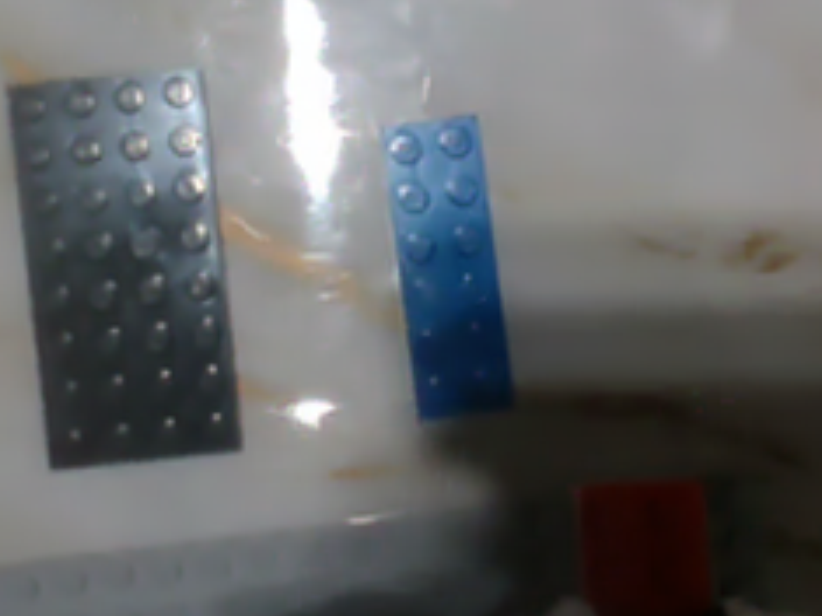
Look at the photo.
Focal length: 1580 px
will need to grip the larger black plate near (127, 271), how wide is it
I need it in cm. about 3.2 centimeters
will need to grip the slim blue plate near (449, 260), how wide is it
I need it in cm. about 1.6 centimeters
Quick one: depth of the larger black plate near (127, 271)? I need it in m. about 0.261 meters
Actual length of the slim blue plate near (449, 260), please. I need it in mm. about 48 millimeters
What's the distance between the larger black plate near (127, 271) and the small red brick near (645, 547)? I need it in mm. about 99 millimeters
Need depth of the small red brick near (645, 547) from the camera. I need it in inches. about 8.3 inches
